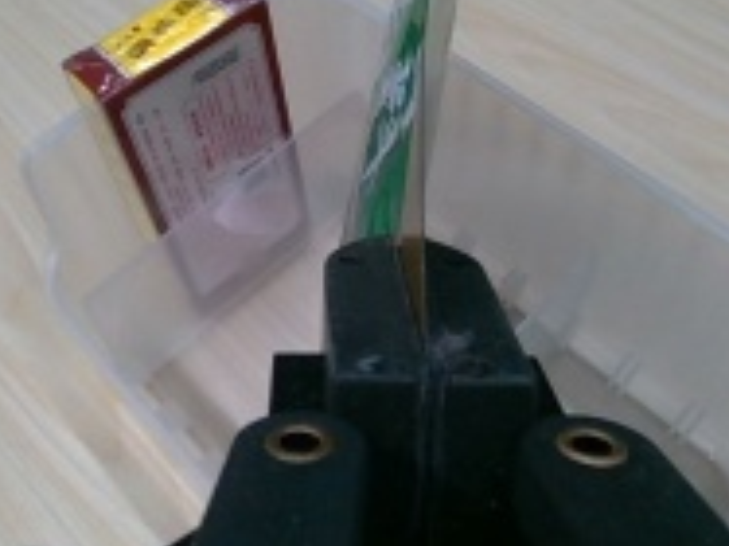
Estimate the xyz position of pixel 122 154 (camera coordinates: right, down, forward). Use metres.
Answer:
(-0.072, -0.035, 0.246)

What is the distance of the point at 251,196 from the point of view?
300 millimetres

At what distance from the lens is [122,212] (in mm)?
304

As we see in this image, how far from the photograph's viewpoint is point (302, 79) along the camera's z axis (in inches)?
13.02

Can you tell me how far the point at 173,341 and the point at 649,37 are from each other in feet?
0.856

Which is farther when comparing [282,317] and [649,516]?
[282,317]

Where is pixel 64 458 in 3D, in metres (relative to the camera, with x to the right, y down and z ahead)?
(-0.110, 0.068, 0.306)

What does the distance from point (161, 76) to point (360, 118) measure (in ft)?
0.329

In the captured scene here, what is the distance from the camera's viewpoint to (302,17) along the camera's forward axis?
1.023 ft

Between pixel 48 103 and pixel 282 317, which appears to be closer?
pixel 282 317

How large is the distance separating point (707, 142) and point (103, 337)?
0.855 feet

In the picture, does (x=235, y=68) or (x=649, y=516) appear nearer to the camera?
(x=649, y=516)

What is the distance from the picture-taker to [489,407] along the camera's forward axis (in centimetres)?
7.6

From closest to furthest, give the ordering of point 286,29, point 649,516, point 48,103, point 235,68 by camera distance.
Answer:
point 649,516 → point 235,68 → point 286,29 → point 48,103

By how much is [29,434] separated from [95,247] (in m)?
0.075

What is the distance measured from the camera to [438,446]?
76 mm

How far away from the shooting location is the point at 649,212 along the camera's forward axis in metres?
0.249

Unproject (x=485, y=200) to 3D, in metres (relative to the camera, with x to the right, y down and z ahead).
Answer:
(0.043, -0.026, 0.308)

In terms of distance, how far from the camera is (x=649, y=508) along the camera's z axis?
62 mm

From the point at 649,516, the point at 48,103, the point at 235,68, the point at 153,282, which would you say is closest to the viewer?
the point at 649,516

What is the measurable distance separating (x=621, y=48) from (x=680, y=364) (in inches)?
7.08

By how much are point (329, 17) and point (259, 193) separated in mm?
69

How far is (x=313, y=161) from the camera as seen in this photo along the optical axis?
313 mm
